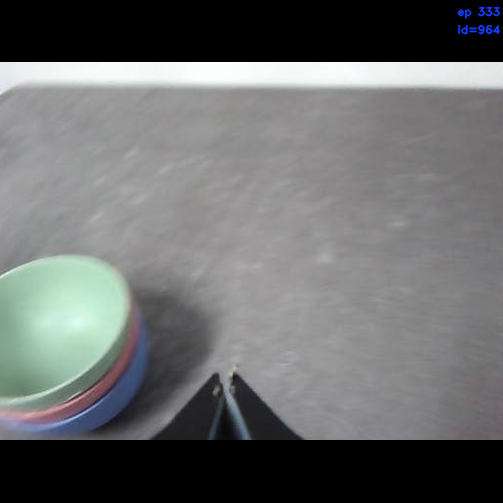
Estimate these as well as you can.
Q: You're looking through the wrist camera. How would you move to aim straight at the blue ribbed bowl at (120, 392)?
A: The planar move that aligns the end effector with the blue ribbed bowl at (120, 392) is 8.8 cm left and 13.9 cm down.
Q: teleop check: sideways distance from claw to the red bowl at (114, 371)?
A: The lateral shift required before the jaws line up with the red bowl at (114, 371) is 8.8 cm left.
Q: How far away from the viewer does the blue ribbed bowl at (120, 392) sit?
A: The camera depth at the blue ribbed bowl at (120, 392) is 37.7 cm.
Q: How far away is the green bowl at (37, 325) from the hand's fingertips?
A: The green bowl at (37, 325) lies roughly 35.3 cm from the fingertips.
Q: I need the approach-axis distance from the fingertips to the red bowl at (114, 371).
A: Only counting the approach direction, the red bowl at (114, 371) is forward of the fingertip plane by 19.6 cm.
